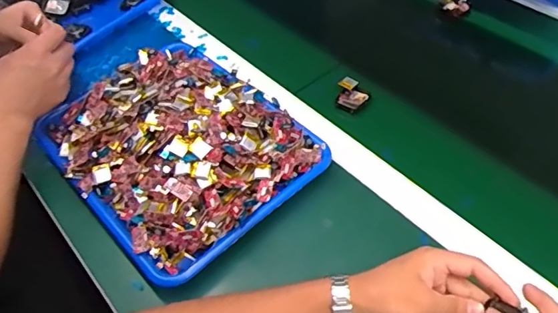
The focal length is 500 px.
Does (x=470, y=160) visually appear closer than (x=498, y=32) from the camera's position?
Yes

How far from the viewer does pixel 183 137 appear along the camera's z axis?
550 millimetres

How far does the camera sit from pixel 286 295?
433mm

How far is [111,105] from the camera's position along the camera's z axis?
61.2 centimetres

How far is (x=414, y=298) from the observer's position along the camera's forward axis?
0.412 meters

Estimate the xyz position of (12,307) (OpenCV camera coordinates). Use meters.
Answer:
(-0.352, 0.199, 0.656)

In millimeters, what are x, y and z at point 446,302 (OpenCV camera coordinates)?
(140, 122, 417)

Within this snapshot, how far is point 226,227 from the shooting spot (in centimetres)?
52.5

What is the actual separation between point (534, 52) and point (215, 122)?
0.568m

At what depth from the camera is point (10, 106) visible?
0.580 metres

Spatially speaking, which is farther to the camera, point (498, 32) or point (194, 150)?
point (498, 32)

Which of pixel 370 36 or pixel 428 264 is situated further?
pixel 370 36

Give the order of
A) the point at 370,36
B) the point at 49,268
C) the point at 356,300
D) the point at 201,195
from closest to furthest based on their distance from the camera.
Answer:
1. the point at 356,300
2. the point at 201,195
3. the point at 49,268
4. the point at 370,36

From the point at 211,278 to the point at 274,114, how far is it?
8.02 inches

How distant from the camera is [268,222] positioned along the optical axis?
21.37 inches

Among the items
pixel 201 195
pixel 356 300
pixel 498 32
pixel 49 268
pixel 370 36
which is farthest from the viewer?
pixel 370 36

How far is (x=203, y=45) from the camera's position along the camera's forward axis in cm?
76.0

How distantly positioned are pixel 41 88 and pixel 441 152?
0.476 meters

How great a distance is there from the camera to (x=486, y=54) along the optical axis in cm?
86.4

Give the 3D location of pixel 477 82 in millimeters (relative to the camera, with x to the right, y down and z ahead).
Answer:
(356, -132, 893)

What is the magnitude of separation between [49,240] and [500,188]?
0.557m

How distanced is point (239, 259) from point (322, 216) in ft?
0.333

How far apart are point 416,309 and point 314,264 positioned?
14.3 centimetres
